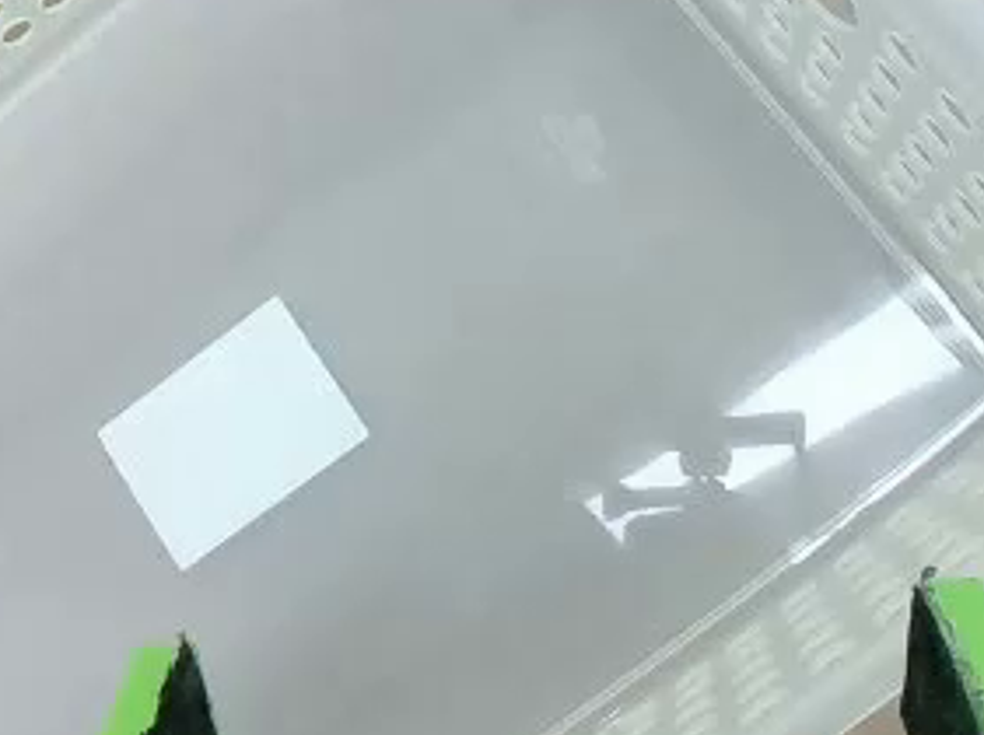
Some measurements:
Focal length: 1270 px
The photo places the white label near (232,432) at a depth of 10 in.
